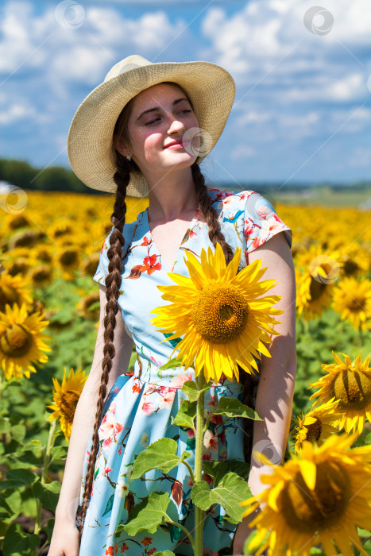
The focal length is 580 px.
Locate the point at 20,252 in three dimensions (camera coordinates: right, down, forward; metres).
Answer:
(-1.47, -0.22, 5.12)

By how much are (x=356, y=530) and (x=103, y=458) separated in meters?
0.96

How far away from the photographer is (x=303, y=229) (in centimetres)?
827

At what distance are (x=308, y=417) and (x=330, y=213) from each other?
1412cm

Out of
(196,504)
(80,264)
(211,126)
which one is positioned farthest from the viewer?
(80,264)

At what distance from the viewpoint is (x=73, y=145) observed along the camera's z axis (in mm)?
2107

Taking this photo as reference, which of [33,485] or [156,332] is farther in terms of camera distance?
[33,485]

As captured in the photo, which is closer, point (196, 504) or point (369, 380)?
point (196, 504)

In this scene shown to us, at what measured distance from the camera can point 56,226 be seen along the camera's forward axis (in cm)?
561

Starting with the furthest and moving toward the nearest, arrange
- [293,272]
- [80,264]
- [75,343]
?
1. [80,264]
2. [75,343]
3. [293,272]

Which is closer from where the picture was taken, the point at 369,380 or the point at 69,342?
the point at 369,380

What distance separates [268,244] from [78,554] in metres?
1.14

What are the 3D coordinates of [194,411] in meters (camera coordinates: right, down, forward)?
(0.02, 0.35, 1.49)

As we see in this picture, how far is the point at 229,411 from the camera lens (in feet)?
4.61

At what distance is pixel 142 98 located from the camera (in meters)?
1.86

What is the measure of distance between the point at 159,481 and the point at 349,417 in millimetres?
590

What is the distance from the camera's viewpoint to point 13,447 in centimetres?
272

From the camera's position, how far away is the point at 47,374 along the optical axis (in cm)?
310

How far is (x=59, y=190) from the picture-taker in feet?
94.4

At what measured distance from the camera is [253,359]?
138 cm

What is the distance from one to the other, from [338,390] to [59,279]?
167 inches

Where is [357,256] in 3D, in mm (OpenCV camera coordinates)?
(1502, -184, 5051)

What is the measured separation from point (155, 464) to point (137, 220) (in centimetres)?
92
